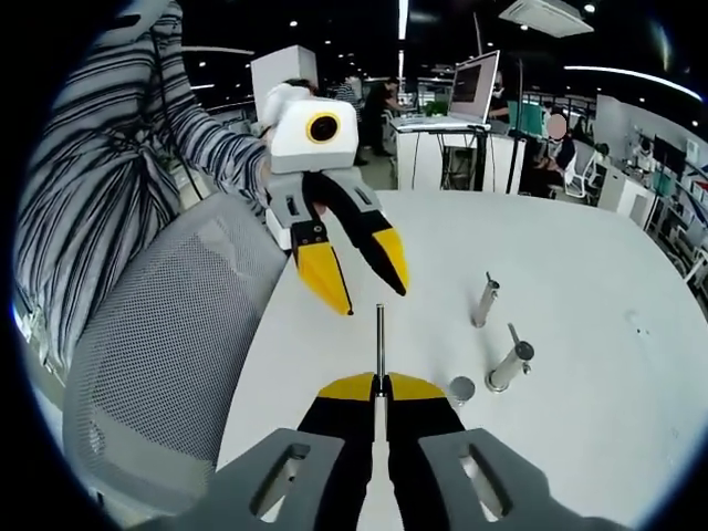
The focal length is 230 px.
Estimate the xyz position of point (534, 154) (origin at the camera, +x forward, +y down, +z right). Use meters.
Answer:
(1.662, -1.154, 1.637)

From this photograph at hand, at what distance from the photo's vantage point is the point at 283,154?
0.159 metres

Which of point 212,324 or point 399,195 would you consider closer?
point 212,324

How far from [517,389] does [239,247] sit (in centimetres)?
39.7

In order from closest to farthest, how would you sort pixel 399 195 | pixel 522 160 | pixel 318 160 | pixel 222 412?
pixel 318 160 → pixel 222 412 → pixel 399 195 → pixel 522 160

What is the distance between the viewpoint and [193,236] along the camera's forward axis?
0.250 metres

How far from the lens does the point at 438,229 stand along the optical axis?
416 mm

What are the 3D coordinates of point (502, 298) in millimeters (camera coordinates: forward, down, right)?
(279, 36, 181)

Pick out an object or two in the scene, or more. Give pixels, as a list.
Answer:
- cotter pin [378, 342]
- mesh office chair [167, 366]

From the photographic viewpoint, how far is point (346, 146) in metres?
0.179

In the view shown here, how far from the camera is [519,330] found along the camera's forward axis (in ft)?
0.775

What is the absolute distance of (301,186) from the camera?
17.6 cm

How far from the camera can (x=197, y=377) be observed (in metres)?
0.201

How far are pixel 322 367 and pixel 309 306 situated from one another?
3.61 inches

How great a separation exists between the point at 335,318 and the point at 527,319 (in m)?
0.244

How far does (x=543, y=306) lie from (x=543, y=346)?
0.226 feet

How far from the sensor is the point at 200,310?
0.236 metres

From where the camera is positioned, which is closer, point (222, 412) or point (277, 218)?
point (277, 218)
